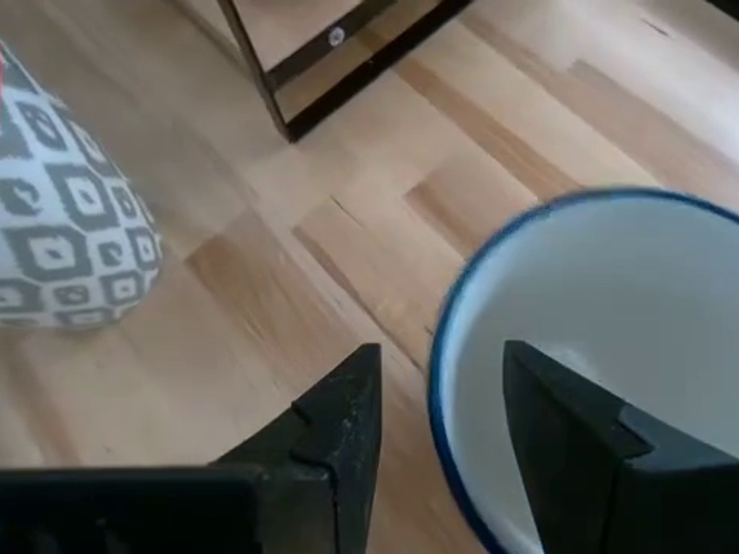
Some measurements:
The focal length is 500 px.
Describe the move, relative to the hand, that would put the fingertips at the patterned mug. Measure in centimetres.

11.4 to the left; 1.7 up; 3.7 forward

